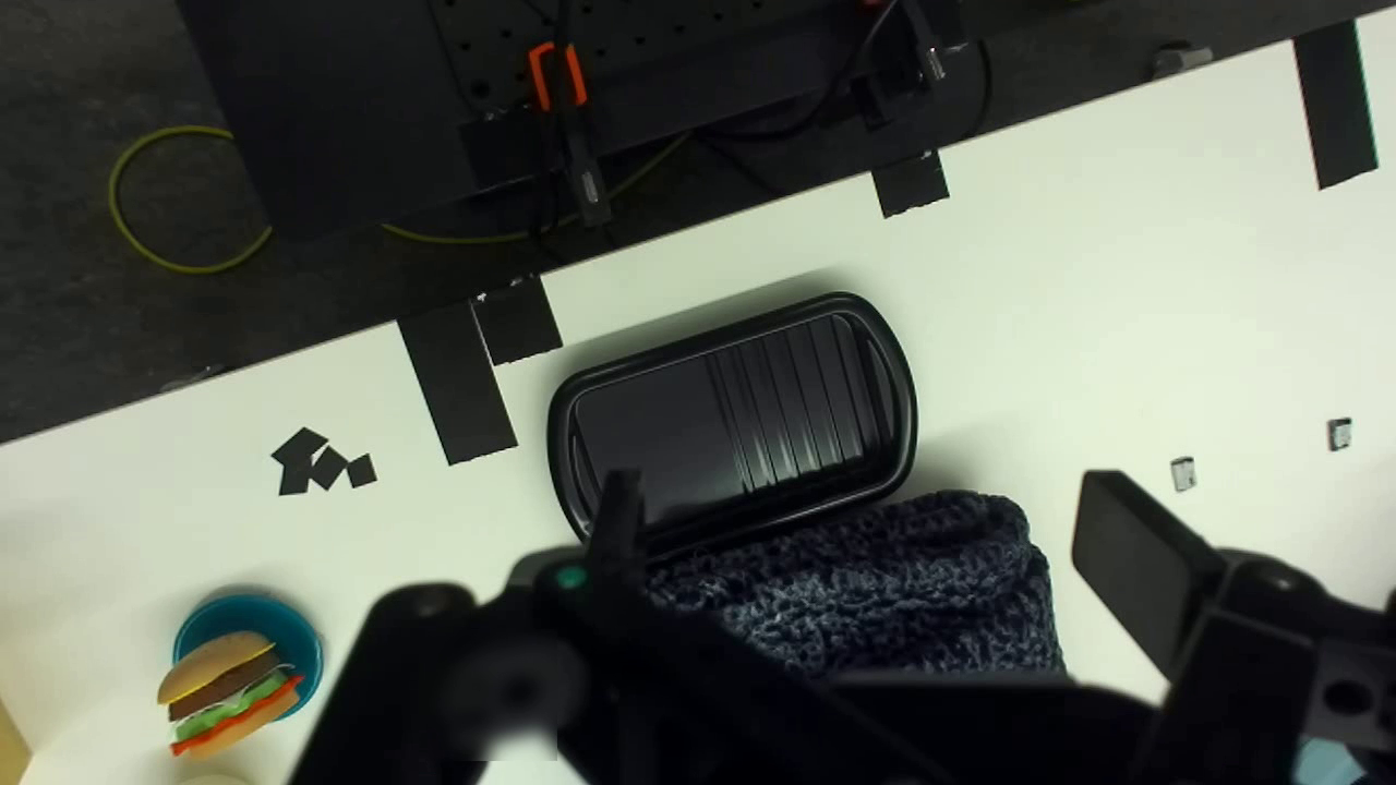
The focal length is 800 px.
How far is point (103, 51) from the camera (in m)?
1.218
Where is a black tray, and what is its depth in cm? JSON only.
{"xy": [758, 415], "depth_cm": 58.1}
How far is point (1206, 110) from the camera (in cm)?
56.7
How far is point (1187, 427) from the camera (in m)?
0.622
